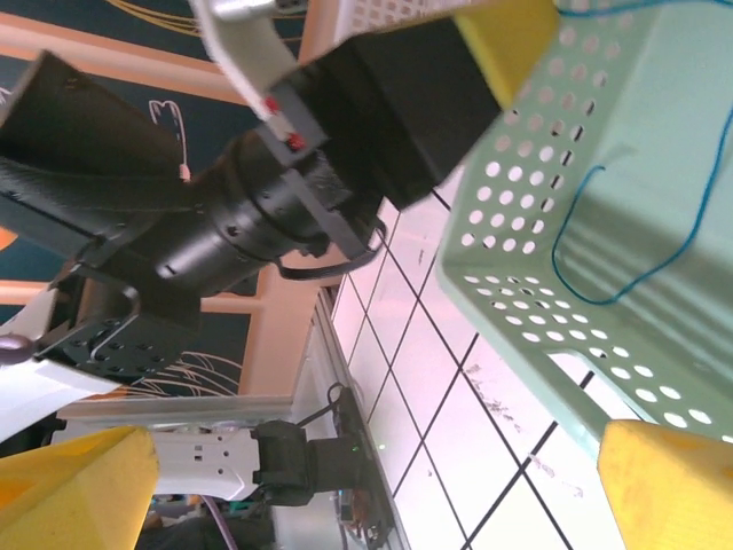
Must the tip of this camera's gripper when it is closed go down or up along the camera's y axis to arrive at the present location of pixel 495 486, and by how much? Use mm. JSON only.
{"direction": "down", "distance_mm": 123}

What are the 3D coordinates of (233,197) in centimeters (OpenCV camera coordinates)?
(-5.7, -3.5, 19.5)

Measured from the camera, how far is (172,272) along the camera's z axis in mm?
220

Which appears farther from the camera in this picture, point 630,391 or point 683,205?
point 683,205

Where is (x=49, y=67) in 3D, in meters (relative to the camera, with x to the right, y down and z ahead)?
(-0.113, -0.076, 0.160)

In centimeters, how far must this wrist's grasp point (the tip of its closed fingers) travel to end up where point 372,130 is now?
11.9

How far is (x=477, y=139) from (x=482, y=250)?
0.131 m

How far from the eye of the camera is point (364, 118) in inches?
6.62

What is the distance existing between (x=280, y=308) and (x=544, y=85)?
24.66 inches

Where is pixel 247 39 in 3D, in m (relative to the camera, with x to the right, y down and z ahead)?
(-0.044, -0.090, 0.168)

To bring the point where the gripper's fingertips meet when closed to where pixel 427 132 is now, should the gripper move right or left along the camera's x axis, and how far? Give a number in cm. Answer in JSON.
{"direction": "right", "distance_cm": 2.0}

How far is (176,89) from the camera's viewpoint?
0.557 m

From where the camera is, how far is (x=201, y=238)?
0.206 metres

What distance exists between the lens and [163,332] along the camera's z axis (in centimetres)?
22.6

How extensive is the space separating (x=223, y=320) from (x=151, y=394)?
0.687 feet

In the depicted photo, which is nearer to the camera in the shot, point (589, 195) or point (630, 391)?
point (630, 391)

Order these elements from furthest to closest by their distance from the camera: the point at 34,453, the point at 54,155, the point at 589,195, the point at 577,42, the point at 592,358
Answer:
the point at 589,195 > the point at 577,42 > the point at 592,358 > the point at 54,155 > the point at 34,453

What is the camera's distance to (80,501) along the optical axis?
0.233ft

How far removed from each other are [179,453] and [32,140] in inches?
14.79

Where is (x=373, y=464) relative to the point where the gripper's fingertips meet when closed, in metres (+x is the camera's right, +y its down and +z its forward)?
(0.007, 0.187, 0.448)

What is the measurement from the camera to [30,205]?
0.569ft

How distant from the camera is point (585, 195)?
27.8cm

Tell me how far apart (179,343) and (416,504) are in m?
0.321

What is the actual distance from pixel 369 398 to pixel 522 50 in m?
0.480

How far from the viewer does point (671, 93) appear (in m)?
0.231

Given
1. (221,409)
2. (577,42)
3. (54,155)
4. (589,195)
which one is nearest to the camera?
(54,155)

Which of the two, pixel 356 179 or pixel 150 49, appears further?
pixel 150 49
